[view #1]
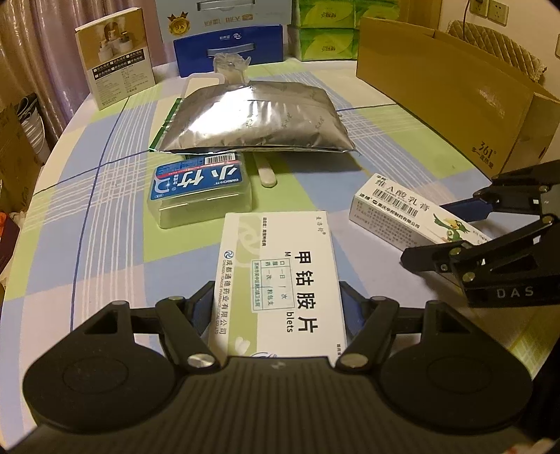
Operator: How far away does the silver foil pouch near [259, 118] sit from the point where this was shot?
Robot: ~21 cm
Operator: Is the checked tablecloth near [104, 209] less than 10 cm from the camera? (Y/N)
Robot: N
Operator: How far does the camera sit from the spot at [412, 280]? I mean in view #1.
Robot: ~17 cm
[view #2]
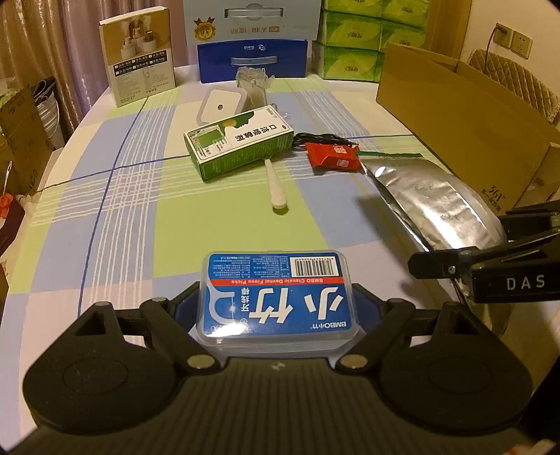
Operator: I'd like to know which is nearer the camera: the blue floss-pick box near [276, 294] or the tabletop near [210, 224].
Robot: the blue floss-pick box
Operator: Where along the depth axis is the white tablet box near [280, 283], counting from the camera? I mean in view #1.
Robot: ~14 cm
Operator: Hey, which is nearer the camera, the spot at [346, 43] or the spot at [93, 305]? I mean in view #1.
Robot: the spot at [93, 305]
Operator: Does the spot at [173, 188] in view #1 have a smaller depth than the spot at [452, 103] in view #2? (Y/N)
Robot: Y
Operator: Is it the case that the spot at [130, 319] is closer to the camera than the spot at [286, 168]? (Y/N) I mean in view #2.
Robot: Y
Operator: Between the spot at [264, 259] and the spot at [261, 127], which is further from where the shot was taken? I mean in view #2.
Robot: the spot at [261, 127]
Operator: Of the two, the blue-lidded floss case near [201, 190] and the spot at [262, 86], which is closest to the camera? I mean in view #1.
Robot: the blue-lidded floss case near [201, 190]
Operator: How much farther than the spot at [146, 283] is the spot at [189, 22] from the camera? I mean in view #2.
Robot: ~17 cm
